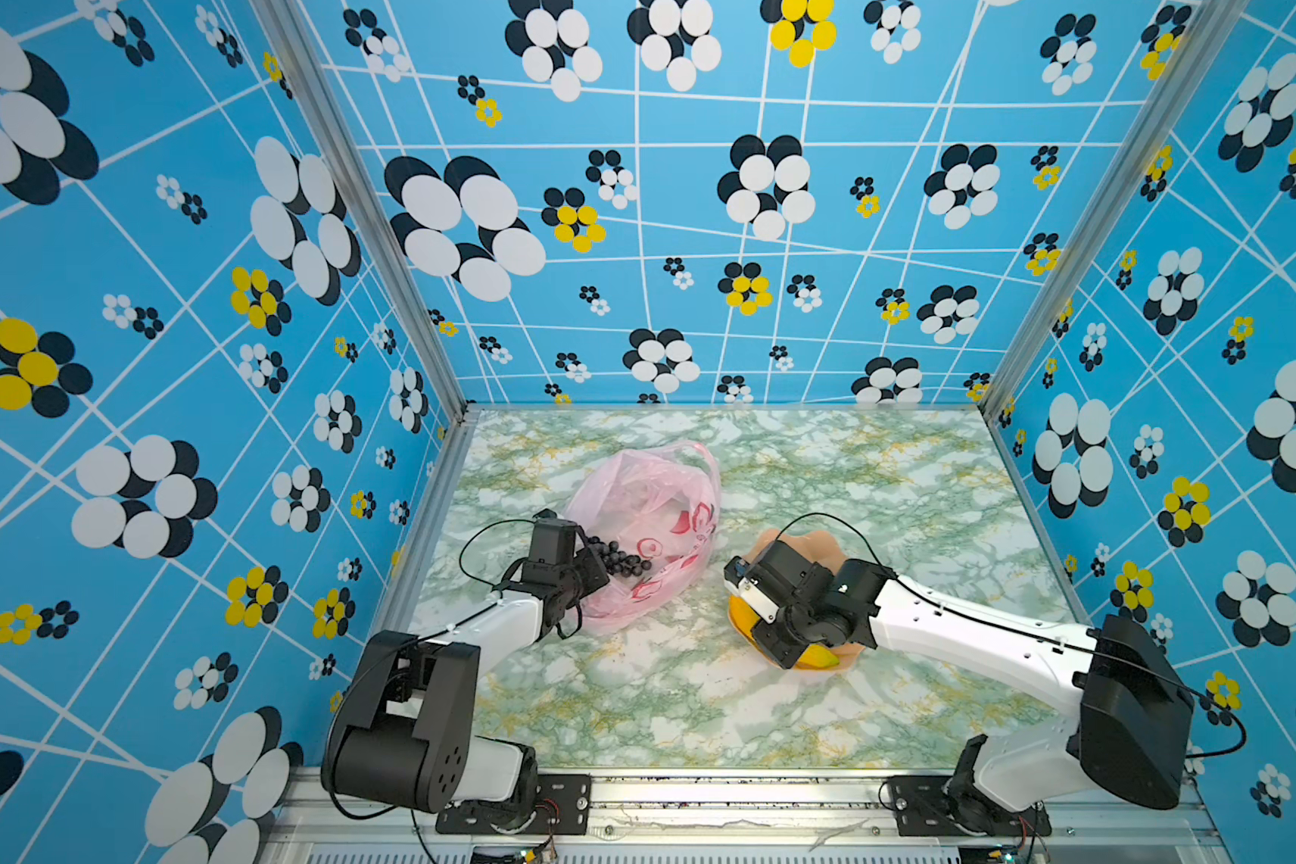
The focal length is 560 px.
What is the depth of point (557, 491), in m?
1.088
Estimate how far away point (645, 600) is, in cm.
86.2
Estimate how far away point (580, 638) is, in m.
0.905
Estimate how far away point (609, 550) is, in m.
0.961
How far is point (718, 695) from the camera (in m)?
0.846
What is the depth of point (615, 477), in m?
0.973
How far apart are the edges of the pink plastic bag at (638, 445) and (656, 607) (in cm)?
29.0
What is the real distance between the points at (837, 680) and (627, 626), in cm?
34.1
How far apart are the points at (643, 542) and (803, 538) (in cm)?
28.3
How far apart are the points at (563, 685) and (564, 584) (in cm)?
20.2
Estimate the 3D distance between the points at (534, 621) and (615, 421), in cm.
62.4
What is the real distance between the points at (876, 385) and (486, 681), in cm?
95.7
